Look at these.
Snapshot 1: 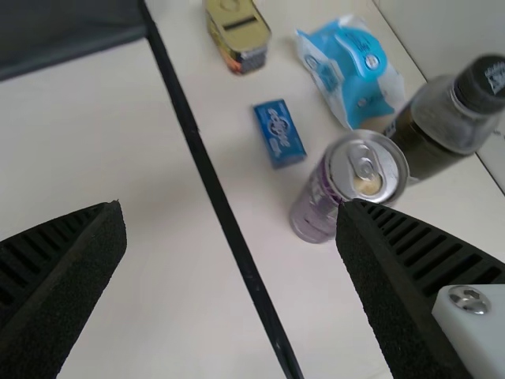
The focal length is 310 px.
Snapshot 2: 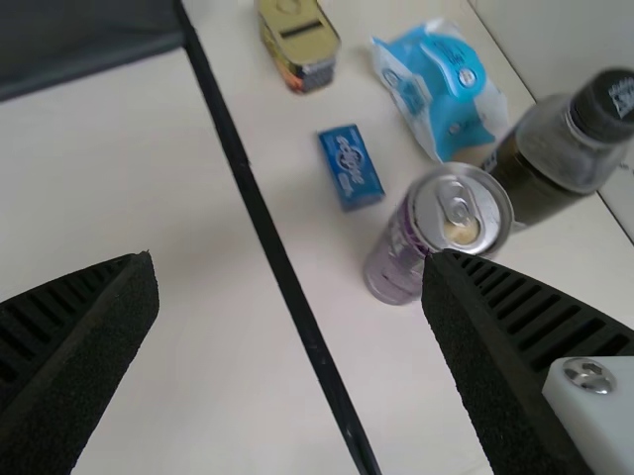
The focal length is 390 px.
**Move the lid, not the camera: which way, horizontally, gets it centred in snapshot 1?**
Left

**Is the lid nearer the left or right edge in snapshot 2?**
Right

